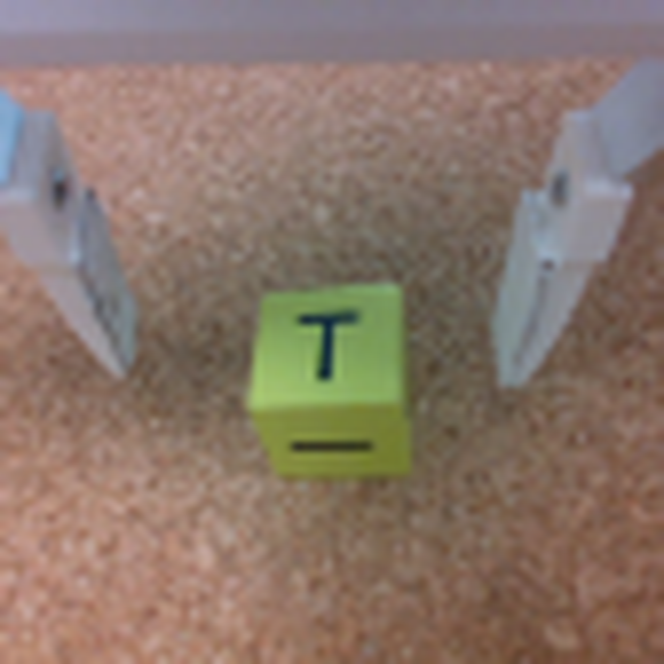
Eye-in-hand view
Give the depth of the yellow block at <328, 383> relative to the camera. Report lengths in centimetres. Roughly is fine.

approximately 19 cm

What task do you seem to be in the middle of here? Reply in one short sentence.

I seem to be lining up my open gripper to pick up a small block.

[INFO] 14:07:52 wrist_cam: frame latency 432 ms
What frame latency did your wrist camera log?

432 ms

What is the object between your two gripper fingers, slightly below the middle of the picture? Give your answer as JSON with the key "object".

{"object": "yellow-green block"}

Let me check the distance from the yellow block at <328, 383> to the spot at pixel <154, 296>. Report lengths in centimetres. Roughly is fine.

approximately 9 cm

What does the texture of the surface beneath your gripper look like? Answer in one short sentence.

It has a speckled, grainy brown texture like cork.

